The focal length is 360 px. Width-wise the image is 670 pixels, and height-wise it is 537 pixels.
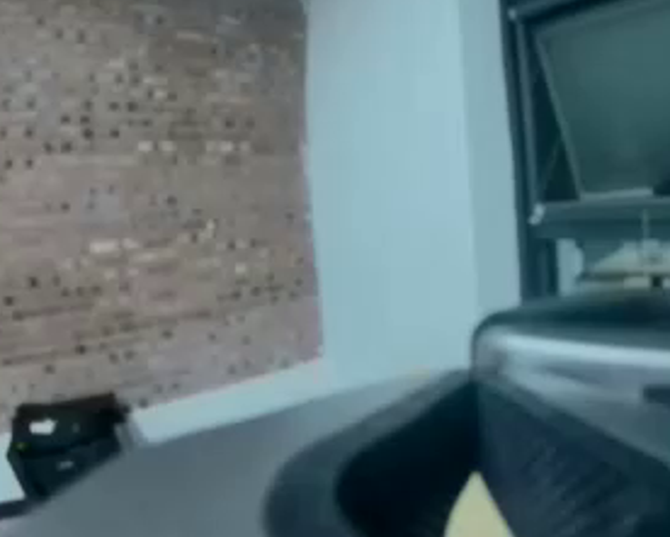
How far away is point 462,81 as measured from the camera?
3.349 feet

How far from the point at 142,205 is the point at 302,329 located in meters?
0.991

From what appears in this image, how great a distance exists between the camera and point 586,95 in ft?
3.480

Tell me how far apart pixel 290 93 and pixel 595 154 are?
1567 millimetres

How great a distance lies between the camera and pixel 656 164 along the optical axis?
36.49 inches

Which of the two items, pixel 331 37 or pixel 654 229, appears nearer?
pixel 654 229

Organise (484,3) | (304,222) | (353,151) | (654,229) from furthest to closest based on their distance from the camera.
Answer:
1. (304,222)
2. (353,151)
3. (484,3)
4. (654,229)

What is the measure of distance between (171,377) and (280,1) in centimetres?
195.9

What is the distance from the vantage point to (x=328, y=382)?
7.256 feet

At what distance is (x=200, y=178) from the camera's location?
1.762 m

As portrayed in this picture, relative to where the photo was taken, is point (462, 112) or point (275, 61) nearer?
point (462, 112)

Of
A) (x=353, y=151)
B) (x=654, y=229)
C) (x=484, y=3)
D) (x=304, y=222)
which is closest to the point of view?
(x=654, y=229)

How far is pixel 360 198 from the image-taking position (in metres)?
1.616

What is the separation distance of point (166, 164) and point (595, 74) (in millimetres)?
1874

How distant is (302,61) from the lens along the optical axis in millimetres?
1899

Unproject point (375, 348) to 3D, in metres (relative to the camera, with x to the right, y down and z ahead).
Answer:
(0.173, 0.371, 1.736)

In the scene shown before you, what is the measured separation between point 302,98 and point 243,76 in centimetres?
33.2

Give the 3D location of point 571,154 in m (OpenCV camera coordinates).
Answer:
(0.928, -0.444, 1.204)

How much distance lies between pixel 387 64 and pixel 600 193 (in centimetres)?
102.4

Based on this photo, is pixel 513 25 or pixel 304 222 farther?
pixel 304 222

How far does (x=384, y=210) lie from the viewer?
1483mm

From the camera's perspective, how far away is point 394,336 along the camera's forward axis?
1.585 metres

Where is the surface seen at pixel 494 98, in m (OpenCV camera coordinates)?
(0.526, -0.591, 1.097)
